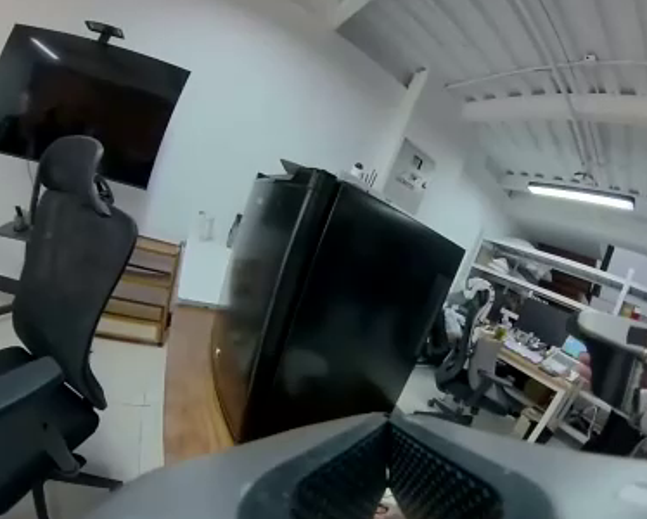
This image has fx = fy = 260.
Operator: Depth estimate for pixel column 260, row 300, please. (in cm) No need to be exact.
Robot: Approx. 41 cm
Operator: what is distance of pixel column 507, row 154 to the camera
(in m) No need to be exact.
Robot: Approx. 2.76 m
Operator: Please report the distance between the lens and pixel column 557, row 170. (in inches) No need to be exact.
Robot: Approx. 95 in
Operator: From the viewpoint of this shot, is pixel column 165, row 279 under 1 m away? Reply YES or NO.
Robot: NO
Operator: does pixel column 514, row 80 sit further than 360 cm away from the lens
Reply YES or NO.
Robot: NO
